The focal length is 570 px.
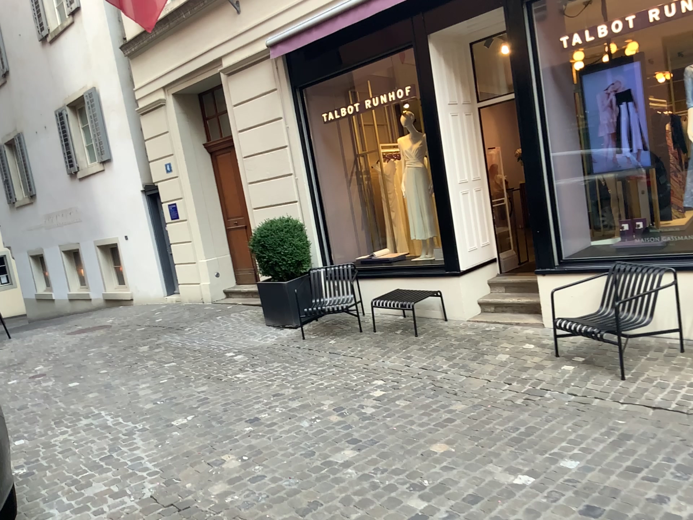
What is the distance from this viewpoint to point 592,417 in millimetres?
3826

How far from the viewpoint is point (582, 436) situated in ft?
11.7

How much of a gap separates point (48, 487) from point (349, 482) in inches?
73.3

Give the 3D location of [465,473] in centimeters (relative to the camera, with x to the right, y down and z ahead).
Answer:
(70, 119, 320)

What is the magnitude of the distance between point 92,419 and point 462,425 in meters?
3.05

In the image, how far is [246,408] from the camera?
183 inches

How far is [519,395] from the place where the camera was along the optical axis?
4.34 m

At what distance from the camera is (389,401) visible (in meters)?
4.50

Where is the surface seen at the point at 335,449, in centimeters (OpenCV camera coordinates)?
(-3, 122, 369)

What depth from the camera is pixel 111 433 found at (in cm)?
440

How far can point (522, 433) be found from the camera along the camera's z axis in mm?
3668

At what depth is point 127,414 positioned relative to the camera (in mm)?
4855

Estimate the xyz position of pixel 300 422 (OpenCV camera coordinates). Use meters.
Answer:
(-0.29, 1.19, 4.23)

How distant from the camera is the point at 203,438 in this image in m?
4.11
